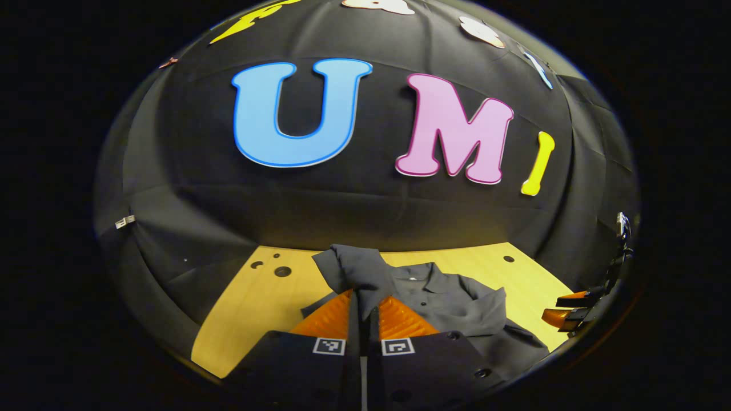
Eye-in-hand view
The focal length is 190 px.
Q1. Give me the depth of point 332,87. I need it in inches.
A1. 12.1

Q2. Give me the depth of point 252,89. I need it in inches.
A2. 10.5

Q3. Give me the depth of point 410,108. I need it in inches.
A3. 14.1

